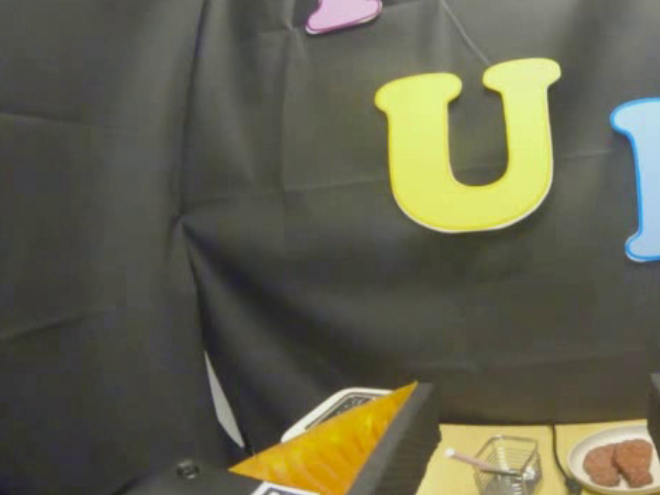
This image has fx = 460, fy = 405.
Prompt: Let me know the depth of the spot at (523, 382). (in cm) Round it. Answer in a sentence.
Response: The distance between the lens and the spot at (523, 382) is 74 cm.

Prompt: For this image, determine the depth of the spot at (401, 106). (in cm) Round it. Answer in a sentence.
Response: The distance from the camera to the spot at (401, 106) is 78 cm.

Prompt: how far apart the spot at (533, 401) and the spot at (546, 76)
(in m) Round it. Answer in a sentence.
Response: Measured in 3D, the distance from the spot at (533, 401) to the spot at (546, 76) is 0.68 m.

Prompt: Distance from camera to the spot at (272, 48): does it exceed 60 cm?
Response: yes

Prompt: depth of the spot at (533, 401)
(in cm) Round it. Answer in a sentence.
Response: The camera sees the spot at (533, 401) at a depth of 74 cm.

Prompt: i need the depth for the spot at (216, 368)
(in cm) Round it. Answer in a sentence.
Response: The spot at (216, 368) lies at roughly 111 cm from the camera.

